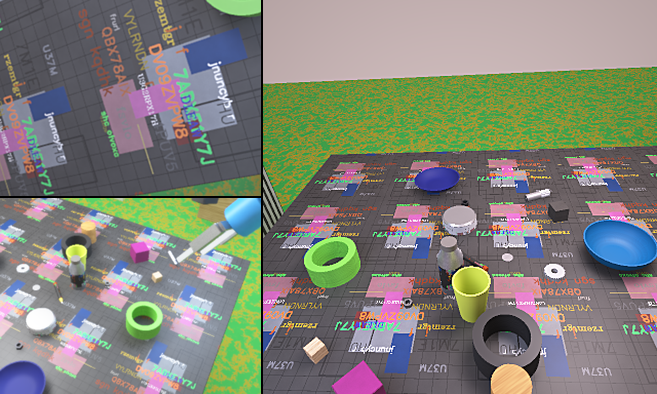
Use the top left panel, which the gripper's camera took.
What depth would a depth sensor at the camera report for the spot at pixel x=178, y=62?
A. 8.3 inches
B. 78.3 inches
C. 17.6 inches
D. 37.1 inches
C.
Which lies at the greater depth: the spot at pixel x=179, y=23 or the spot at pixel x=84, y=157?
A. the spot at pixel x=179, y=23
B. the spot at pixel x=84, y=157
B.
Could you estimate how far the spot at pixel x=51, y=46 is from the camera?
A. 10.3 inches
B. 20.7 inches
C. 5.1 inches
B.
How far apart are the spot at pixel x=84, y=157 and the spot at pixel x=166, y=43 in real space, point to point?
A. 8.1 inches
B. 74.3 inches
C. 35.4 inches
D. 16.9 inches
A.
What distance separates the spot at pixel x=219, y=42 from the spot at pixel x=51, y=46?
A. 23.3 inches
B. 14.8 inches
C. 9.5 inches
C.
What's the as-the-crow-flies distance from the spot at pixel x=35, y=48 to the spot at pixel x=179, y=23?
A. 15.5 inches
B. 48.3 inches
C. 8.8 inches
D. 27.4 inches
C.
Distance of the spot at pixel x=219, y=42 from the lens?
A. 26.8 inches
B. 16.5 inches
B.
